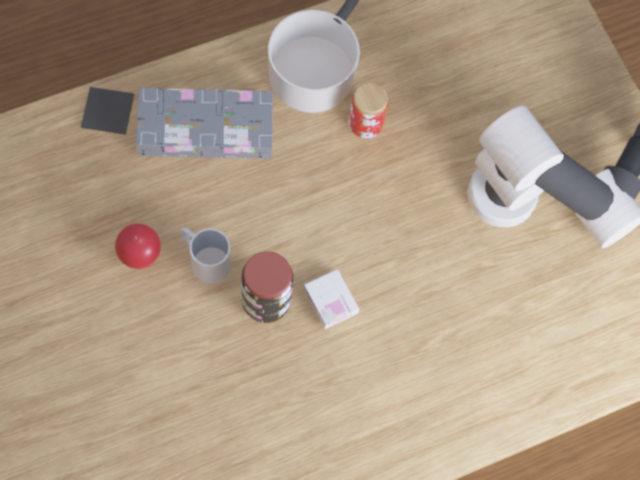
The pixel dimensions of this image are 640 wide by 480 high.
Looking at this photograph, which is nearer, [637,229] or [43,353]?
[43,353]

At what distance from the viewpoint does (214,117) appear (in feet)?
7.698

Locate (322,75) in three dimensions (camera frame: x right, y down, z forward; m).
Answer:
(0.005, -0.318, 2.442)

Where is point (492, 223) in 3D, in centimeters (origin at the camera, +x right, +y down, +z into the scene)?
(32.0, -3.1, 234.7)

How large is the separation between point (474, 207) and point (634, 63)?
1359 mm

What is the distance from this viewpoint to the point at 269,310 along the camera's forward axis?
7.189 ft

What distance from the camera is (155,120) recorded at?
7.669ft

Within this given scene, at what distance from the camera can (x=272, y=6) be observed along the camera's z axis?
3.497 metres

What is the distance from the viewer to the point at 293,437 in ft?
7.218

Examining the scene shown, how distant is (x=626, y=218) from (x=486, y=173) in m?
0.262

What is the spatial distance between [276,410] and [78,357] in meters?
0.361

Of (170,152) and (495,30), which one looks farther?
(495,30)

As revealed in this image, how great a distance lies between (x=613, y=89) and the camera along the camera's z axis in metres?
2.471

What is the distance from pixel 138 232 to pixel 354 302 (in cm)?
40.3

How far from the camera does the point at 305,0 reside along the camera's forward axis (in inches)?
138.18

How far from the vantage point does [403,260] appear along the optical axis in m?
2.324
